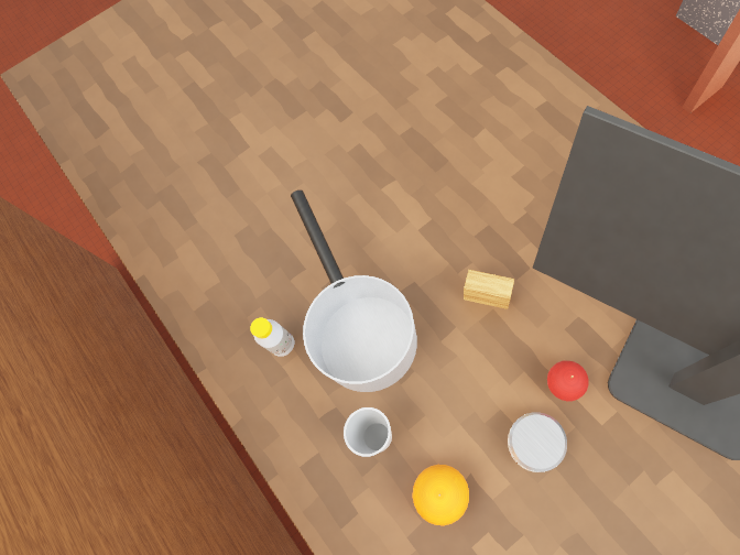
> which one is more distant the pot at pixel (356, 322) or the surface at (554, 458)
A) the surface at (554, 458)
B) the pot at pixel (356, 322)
B
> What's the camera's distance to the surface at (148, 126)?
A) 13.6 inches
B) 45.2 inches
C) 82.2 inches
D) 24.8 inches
B
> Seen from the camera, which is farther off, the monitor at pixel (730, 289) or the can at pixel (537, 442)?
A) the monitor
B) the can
B
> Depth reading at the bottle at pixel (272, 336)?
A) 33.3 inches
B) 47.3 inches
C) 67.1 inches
A
